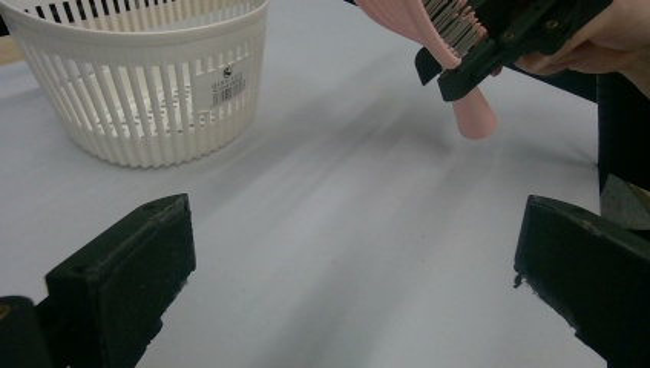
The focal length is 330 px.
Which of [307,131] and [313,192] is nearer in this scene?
[313,192]

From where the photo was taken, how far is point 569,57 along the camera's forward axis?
25.1 centimetres

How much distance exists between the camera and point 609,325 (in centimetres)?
6.3

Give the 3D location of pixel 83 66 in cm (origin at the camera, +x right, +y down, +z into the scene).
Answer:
(-12.7, -6.2, 17.4)

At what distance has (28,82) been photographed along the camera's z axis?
278 millimetres

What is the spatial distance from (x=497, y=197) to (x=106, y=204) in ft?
0.99

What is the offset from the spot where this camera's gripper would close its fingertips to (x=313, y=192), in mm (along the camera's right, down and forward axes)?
(-18, -1, 140)

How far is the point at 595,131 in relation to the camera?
1.346 ft

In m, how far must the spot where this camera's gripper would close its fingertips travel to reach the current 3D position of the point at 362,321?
0.11

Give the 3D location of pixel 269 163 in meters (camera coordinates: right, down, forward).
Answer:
(-0.045, -0.017, 0.265)

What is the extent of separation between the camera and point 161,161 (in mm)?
233

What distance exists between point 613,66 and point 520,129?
126mm

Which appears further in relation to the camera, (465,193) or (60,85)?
(465,193)

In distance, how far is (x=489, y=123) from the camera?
267 mm

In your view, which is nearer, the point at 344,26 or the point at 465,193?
the point at 465,193

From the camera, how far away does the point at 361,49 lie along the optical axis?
0.45 metres

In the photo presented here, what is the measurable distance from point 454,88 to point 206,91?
159 millimetres

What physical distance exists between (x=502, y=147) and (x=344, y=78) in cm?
18.8

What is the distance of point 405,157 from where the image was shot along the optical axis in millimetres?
307

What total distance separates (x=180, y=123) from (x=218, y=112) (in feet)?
0.09

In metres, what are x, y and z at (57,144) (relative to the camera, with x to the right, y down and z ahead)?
(-0.193, -0.028, 0.238)

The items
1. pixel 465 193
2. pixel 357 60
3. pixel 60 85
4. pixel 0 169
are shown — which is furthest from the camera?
pixel 357 60

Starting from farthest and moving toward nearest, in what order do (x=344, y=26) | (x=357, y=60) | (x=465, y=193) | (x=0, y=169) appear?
(x=344, y=26), (x=357, y=60), (x=465, y=193), (x=0, y=169)

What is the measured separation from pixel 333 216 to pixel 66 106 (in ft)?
0.60

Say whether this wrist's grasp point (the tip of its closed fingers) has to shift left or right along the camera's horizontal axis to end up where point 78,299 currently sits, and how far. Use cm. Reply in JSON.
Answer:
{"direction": "left", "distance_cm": 5.0}

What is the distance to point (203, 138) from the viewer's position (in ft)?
0.78

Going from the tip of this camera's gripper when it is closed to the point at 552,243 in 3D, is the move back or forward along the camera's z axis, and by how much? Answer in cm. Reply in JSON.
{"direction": "back", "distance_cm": 4.0}
